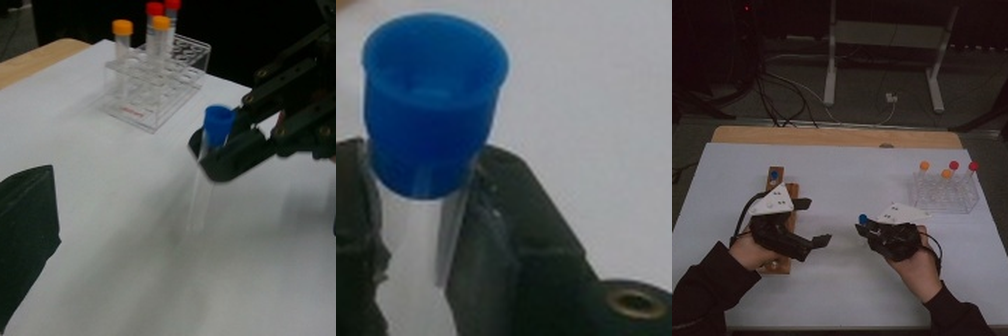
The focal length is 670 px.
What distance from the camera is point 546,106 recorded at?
0.292 metres

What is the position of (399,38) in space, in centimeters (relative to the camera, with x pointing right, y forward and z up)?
(-1.1, 6.7, 1.3)

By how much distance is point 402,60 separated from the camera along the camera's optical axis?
6.7cm

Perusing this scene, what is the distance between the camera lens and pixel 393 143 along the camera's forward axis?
0.068m

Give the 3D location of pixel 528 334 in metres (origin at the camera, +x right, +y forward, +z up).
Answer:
(0.002, 0.076, -0.018)

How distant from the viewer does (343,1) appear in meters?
0.303

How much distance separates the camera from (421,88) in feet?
0.219

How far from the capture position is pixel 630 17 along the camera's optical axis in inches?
13.34

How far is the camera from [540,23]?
0.325 m

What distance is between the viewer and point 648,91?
309 mm

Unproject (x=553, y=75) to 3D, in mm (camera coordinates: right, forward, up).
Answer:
(20, 305, 40)

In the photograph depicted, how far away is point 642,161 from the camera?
0.929 ft
